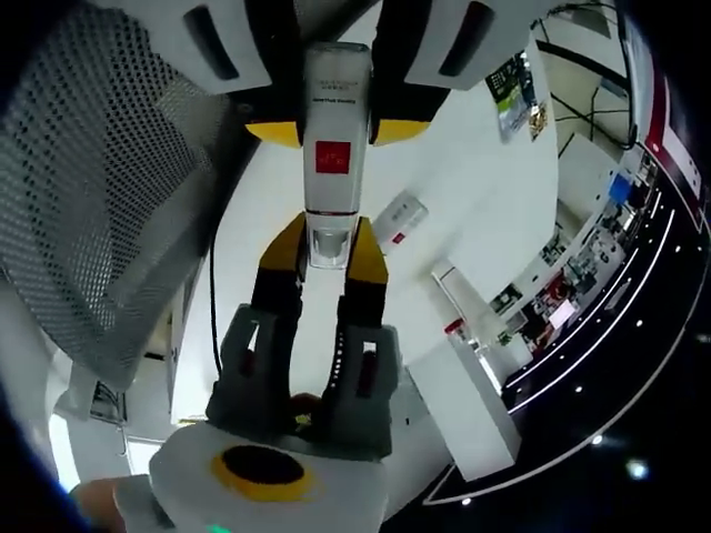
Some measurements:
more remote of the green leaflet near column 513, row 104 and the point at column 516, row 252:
point at column 516, row 252
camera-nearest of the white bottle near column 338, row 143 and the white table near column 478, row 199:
white bottle
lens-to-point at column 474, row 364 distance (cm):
240.3
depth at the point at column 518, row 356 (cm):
417.5
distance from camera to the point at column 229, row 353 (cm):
9.6
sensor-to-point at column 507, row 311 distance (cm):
196.4
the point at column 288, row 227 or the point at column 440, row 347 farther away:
point at column 440, row 347
